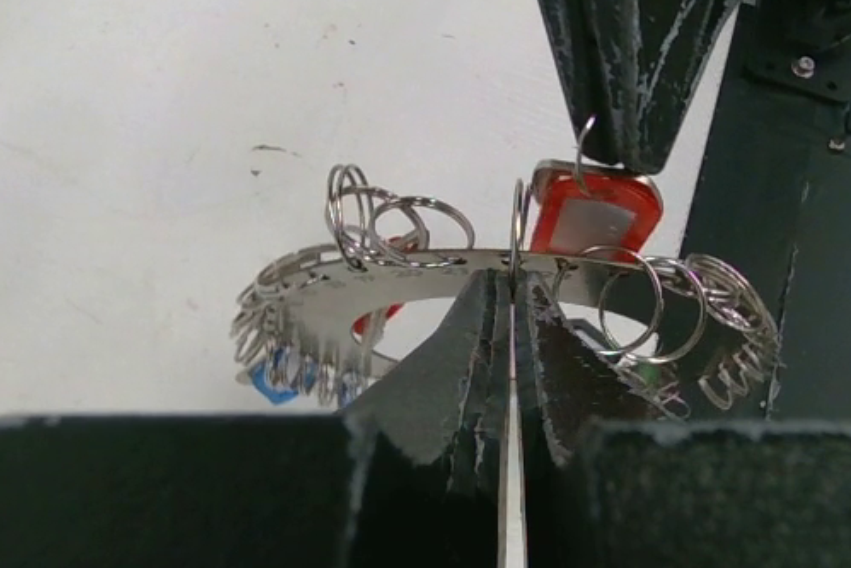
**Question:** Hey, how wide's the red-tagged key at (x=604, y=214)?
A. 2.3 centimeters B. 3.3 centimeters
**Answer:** A

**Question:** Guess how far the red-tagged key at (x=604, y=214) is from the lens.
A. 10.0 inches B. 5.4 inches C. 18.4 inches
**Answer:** B

